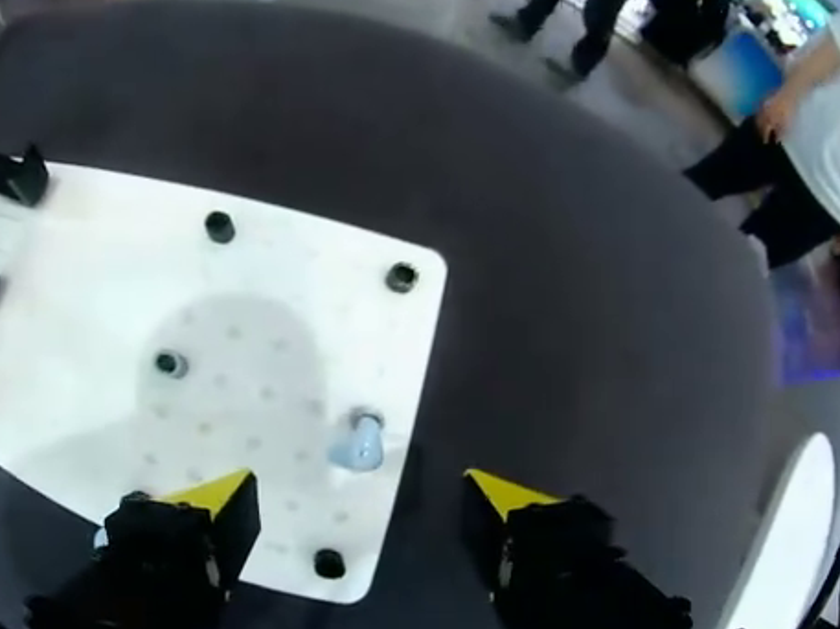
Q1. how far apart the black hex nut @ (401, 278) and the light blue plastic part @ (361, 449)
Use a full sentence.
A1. The 3D distance between the black hex nut @ (401, 278) and the light blue plastic part @ (361, 449) comes to 7.0 cm.

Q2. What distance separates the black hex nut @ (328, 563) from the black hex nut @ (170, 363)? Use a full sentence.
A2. In the real scene, the black hex nut @ (328, 563) and the black hex nut @ (170, 363) are separated by 9.8 cm, point to point.

